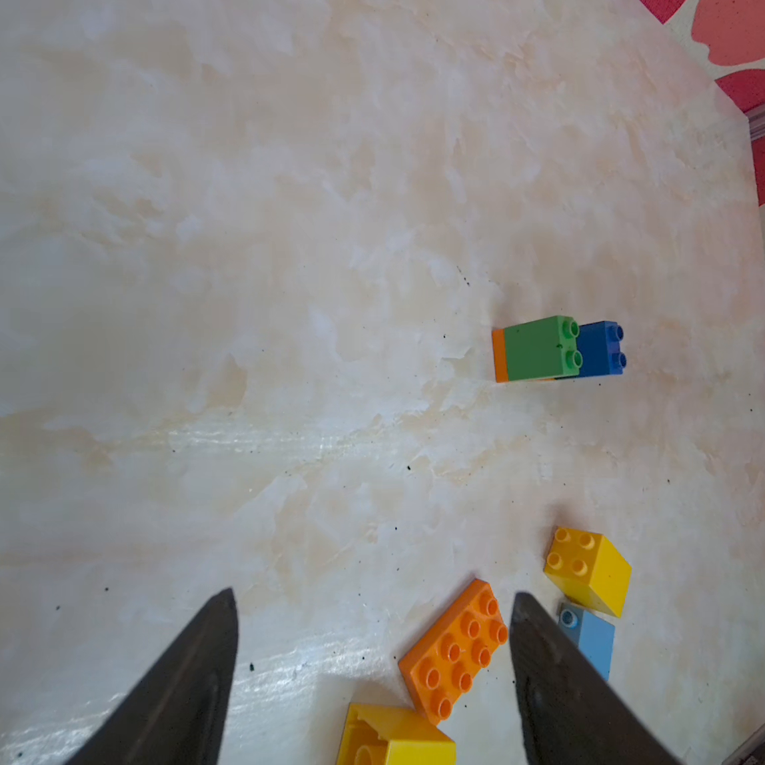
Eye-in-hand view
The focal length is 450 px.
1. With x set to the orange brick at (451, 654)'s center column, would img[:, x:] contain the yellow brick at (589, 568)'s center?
yes
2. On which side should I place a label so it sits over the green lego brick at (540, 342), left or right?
right
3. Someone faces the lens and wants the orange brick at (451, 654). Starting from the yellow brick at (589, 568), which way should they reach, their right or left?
right
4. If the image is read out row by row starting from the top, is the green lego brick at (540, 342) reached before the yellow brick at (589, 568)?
yes
